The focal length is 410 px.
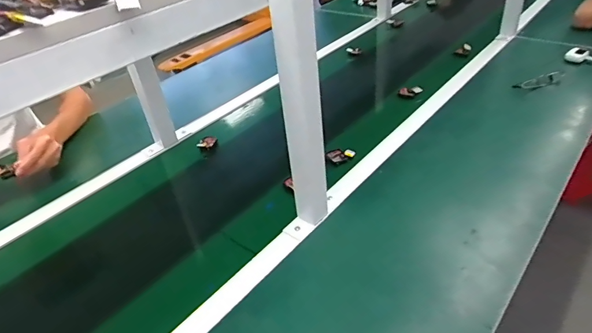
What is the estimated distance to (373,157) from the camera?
0.81 meters

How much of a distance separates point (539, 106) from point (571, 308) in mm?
477

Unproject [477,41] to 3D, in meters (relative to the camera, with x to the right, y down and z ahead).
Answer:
(0.520, -0.358, 1.163)

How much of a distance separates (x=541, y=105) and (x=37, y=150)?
1.07 meters

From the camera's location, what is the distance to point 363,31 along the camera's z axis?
4.478 ft

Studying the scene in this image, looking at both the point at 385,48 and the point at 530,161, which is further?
the point at 385,48

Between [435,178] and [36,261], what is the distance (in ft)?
2.42

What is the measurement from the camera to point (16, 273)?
2.329 ft

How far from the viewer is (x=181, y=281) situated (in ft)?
1.96

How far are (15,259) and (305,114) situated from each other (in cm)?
57.6

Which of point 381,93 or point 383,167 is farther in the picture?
point 381,93

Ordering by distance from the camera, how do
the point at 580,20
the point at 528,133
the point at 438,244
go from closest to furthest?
the point at 438,244, the point at 528,133, the point at 580,20

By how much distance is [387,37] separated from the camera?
1.41 m

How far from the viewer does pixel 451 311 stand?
0.55 meters

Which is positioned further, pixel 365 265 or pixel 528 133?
pixel 528 133

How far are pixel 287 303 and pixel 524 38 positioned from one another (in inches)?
39.25

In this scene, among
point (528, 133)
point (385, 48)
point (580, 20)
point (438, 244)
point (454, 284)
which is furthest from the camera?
point (385, 48)

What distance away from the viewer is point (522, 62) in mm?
1034

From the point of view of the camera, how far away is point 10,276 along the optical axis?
70.4 cm

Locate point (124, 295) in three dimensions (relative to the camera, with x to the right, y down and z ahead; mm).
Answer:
(-335, 250, 792)

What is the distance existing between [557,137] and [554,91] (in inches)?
6.27

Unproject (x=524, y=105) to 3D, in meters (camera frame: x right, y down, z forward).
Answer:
(0.495, -0.132, 0.883)

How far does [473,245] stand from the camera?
612mm
